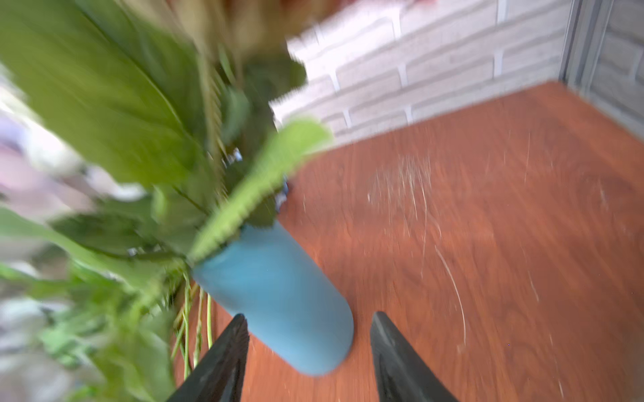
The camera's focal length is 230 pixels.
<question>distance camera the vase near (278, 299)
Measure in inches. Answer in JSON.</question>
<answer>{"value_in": 7.4}</answer>
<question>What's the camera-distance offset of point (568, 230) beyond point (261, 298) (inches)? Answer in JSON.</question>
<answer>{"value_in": 3.1}</answer>
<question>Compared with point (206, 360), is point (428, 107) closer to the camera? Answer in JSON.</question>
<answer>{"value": false}</answer>
